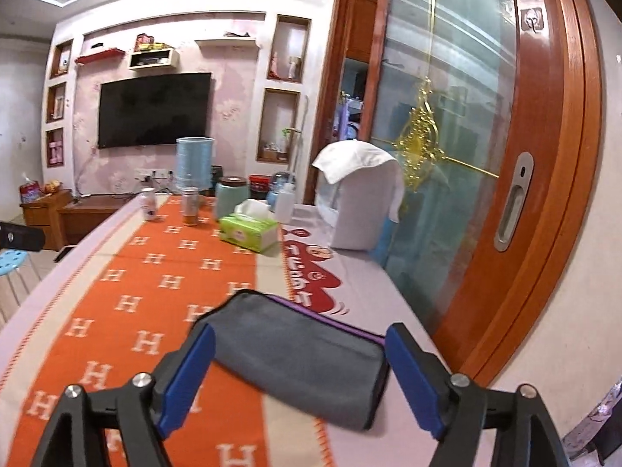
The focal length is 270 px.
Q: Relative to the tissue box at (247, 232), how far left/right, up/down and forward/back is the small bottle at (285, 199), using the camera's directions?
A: 0.087 m to the right, 0.123 m up and 0.189 m forward
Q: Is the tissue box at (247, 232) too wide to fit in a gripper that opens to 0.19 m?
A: no
